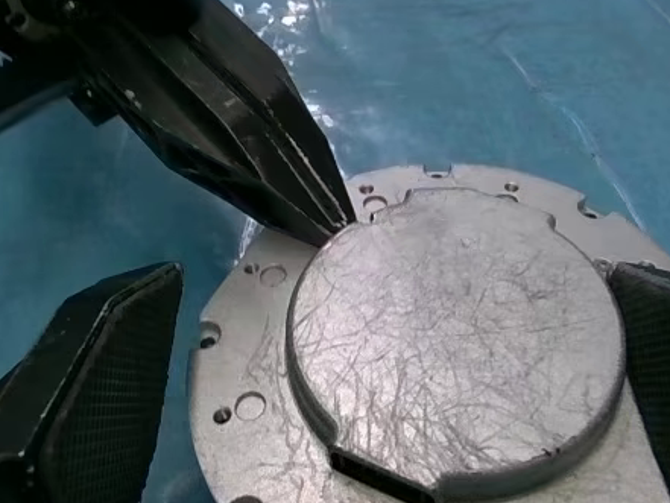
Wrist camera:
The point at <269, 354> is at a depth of 3.8 in.
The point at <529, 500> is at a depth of 3.1 in.
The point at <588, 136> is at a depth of 7.3 in.
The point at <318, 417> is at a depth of 3.4 in.
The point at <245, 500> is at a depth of 3.3 in.
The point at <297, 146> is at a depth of 4.4 in.
